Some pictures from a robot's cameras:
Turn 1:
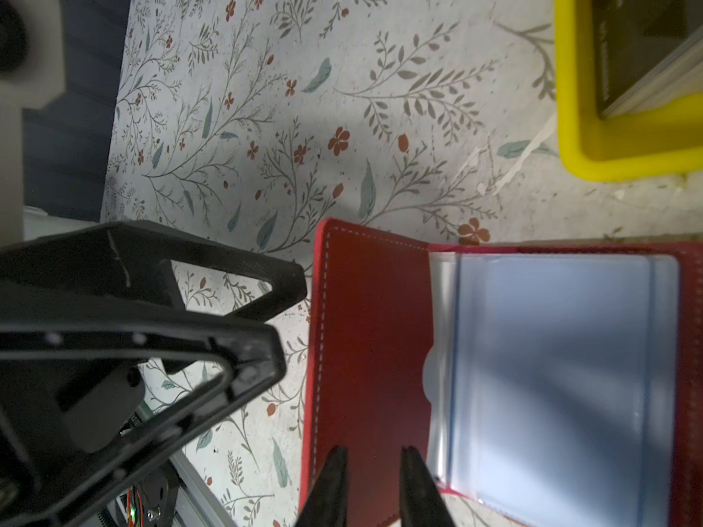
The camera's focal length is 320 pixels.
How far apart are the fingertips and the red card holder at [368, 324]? About 4.1 cm
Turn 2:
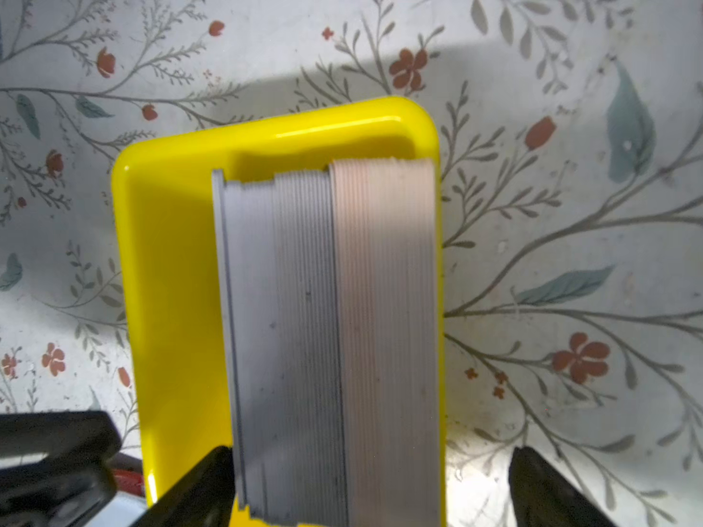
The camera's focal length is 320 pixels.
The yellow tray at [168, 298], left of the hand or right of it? Left
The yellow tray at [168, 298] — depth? About 10.3 cm
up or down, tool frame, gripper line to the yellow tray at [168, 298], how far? Up 3.7 cm
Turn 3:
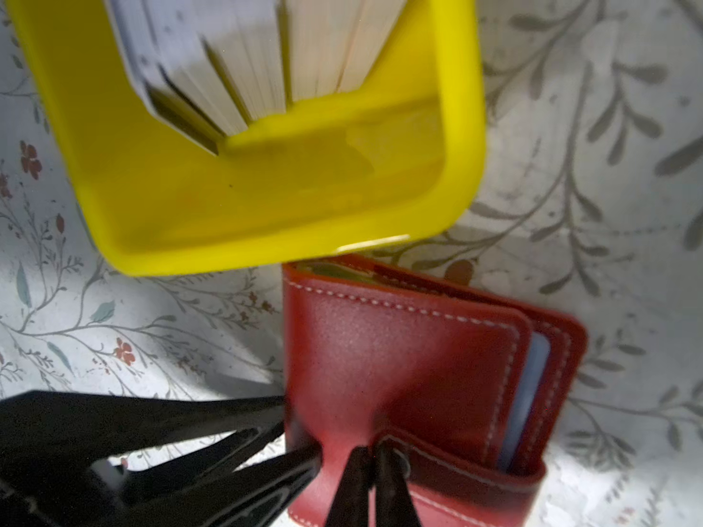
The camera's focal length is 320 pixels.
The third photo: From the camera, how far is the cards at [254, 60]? About 5.6 cm
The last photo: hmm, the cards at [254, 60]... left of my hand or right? Left
